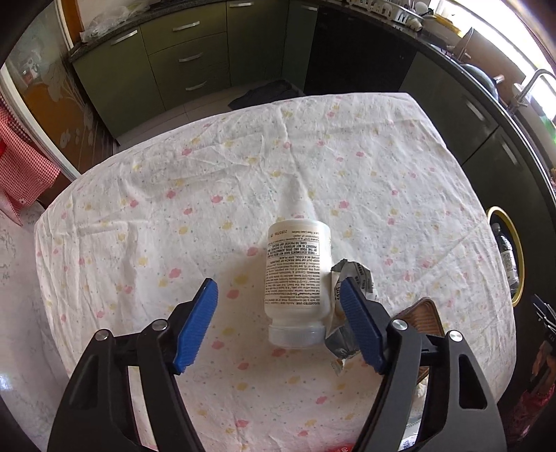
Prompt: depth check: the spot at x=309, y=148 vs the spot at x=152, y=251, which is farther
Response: The spot at x=309, y=148

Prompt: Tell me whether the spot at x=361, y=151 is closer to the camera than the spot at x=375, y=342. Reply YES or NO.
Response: NO

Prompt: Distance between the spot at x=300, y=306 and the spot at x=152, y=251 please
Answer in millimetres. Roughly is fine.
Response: Approx. 138 millimeters

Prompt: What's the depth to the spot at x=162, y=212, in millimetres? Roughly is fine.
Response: Approx. 184 millimeters

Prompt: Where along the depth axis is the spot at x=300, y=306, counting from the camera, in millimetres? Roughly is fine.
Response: Approx. 123 millimeters

